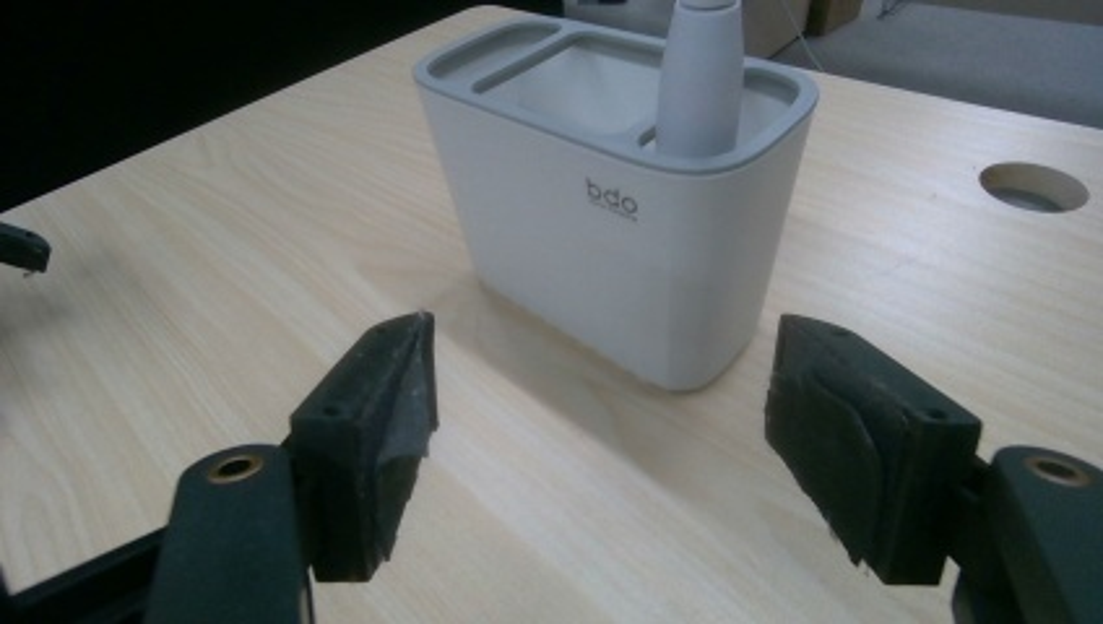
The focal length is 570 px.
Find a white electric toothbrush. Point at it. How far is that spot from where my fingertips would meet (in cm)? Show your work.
Where the fingertips would meet: at (595, 344), depth ≈ 11.2 cm
White electric toothbrush: at (703, 58), depth ≈ 14.5 cm
Ahead = object depth − fingertip depth = 14.5 − 11.2 = 3.3 cm
Right of the fingertips ≈ 3.1 cm
Down from the fingertips ≈ -7.2 cm
Total distance = √(ahead² + right² + down²) = √(3.3² + 3.1² + (-7.2)²) = 8.5 cm
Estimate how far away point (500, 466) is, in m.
0.228
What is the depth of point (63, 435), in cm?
26.1
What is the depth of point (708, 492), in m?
0.212
